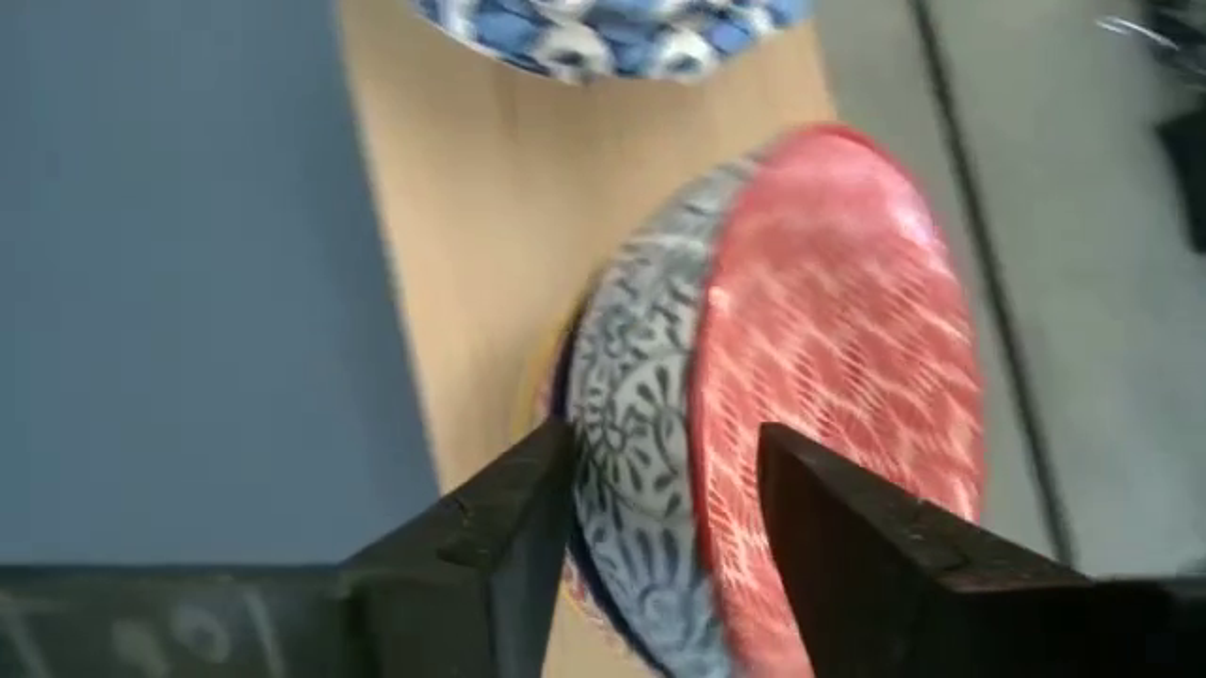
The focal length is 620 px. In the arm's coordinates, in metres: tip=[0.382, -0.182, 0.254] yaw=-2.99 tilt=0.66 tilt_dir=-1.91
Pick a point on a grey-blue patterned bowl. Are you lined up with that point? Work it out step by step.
Grey-blue patterned bowl: pixel (632, 434)
Spot straight below the gripper: (669, 447)
Error right in the picture ≈ -0.010 m
Error up in the picture ≈ 0.002 m
Picture right, in the arm's axes = (cos(yaw), sin(yaw)) = (cos(-2.99), sin(-2.99)) = (-0.989, -0.151)
Picture up, in the arm's axes = (-sin(yaw), cos(yaw)) = (0.151, -0.989)
Move = error right × picture right + error up × picture up = -0.010 × (-0.989, -0.151) + 0.002 × (0.151, -0.989) = (0.010, 0.000) m
New position = tip + move = (0.382, -0.182) + (0.010, 0.000) = (0.392, -0.182) m
Distance to move = √(0.010² + 0.000²) = 0.010 m
Lined up (within 0.02 m)? 0.010 < 0.02, so yes
